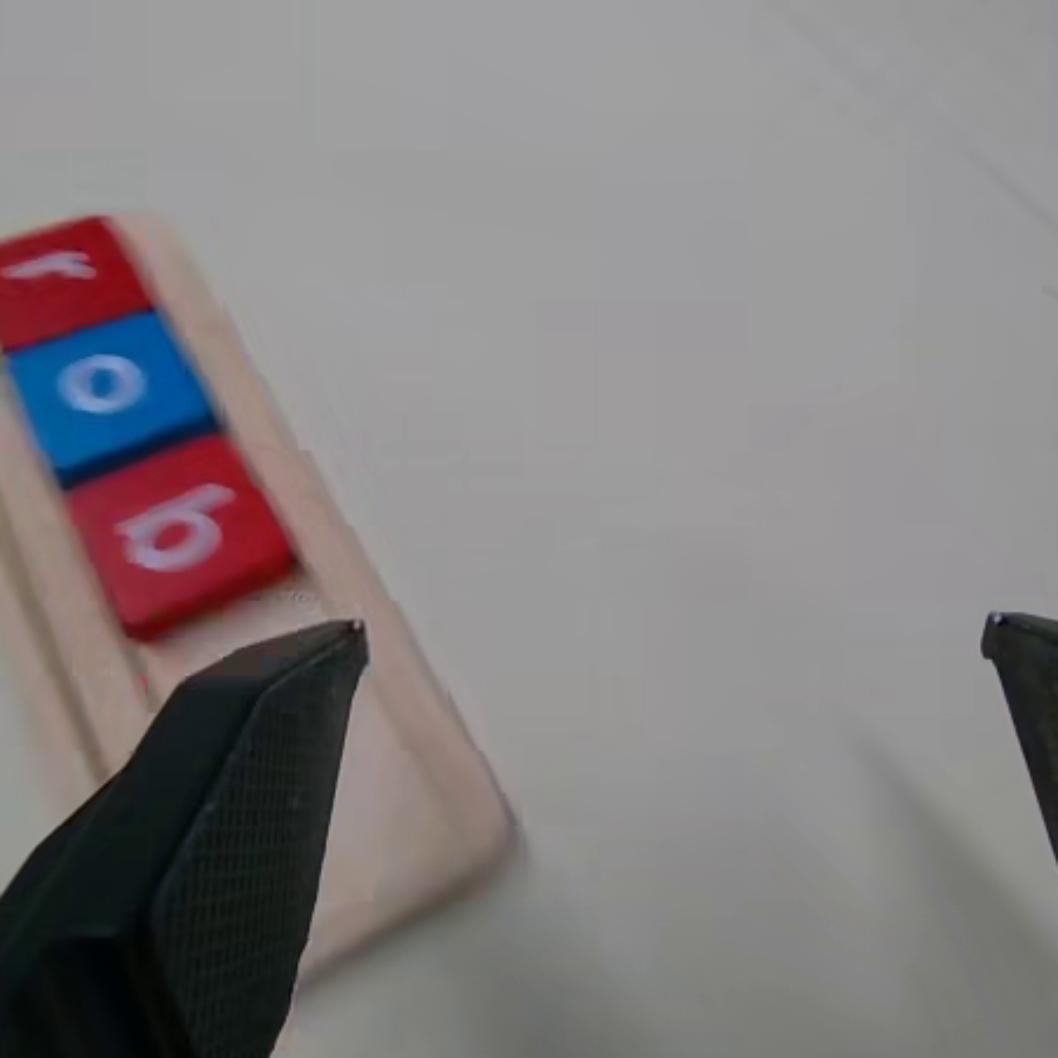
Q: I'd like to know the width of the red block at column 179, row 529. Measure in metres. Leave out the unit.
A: 0.032
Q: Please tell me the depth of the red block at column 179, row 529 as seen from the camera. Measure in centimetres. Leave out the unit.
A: 17.2
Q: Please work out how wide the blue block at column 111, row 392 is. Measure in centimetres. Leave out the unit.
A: 3.1
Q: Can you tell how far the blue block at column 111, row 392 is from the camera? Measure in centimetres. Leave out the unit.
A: 18.2
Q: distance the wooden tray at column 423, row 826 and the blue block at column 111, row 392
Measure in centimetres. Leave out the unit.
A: 10.6
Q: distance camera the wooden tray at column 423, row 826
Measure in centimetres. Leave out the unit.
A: 16.0
